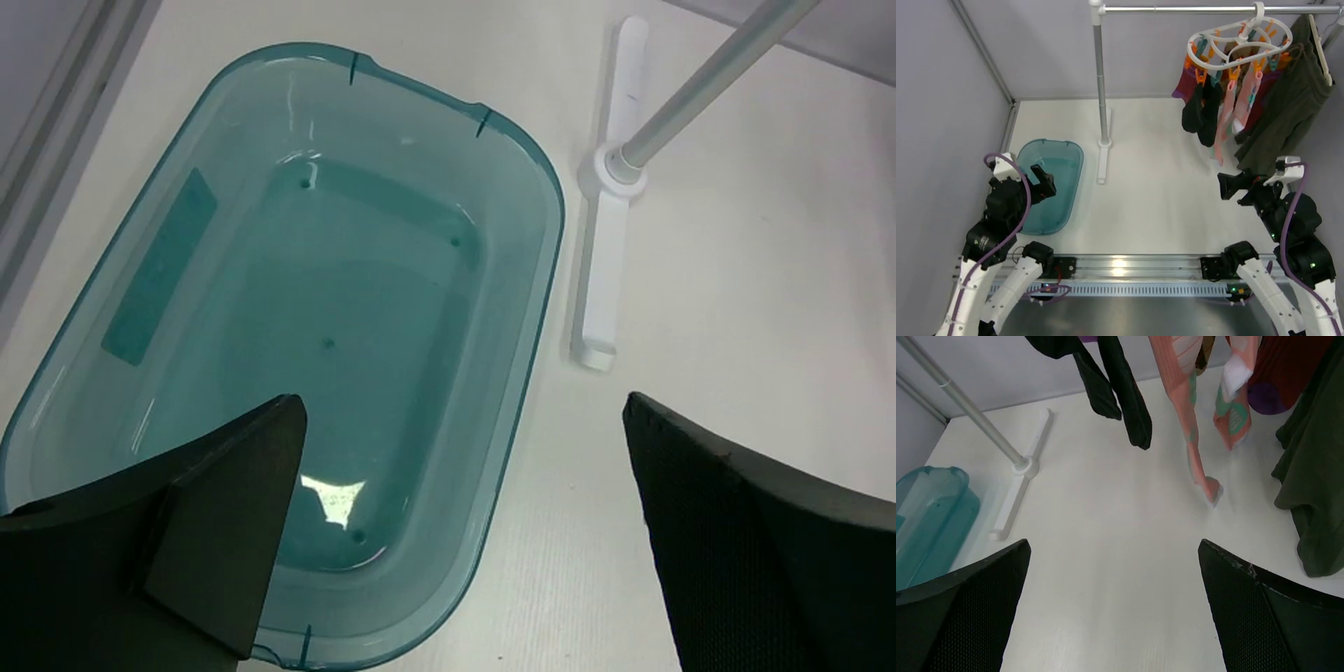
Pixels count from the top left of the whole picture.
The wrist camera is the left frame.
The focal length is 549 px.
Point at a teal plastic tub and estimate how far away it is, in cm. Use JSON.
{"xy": [543, 210], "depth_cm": 38.2}
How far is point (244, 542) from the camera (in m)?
0.111
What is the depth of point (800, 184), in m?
0.561
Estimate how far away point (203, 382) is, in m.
0.369
